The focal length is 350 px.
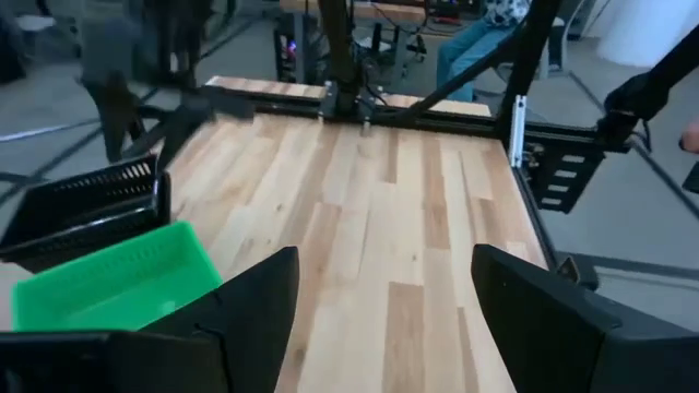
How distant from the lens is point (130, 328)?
353 mm

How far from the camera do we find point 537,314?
7.4 centimetres

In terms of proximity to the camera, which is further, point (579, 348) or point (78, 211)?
point (78, 211)

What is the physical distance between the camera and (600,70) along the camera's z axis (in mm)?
3686

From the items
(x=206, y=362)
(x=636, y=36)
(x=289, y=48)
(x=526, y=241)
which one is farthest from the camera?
(x=636, y=36)

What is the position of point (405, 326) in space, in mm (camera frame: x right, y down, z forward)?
(65, 156, 432)

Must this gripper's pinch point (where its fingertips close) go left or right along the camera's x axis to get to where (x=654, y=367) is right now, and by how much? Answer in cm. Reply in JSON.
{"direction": "right", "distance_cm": 3.2}

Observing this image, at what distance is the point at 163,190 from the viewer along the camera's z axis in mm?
455

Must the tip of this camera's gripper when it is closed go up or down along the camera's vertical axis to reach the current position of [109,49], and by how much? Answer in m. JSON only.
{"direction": "up", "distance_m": 0.145}

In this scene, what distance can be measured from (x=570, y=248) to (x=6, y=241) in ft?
6.899

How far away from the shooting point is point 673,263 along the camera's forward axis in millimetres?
1797

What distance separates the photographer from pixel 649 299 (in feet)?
5.292

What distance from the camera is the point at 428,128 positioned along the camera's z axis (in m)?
0.815

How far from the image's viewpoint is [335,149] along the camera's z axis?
0.733 metres

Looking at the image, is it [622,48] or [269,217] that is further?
[622,48]

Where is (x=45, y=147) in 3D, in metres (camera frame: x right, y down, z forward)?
(-1.824, -0.308, 2.074)

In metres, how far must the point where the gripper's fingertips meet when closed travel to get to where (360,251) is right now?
0.418

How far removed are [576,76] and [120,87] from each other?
412.4 centimetres

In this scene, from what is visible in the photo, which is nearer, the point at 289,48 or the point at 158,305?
the point at 158,305

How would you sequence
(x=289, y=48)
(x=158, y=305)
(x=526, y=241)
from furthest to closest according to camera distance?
(x=289, y=48) > (x=526, y=241) > (x=158, y=305)

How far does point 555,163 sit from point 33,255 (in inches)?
37.30

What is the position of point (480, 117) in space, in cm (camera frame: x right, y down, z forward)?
(30.5, -19.8, 84.8)

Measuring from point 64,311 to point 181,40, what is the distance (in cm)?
28.9

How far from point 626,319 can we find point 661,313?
2058mm

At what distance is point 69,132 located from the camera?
2.213m

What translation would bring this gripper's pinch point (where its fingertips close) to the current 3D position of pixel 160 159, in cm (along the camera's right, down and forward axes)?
(-20.0, -5.8, 23.7)

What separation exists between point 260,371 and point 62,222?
1.688 ft
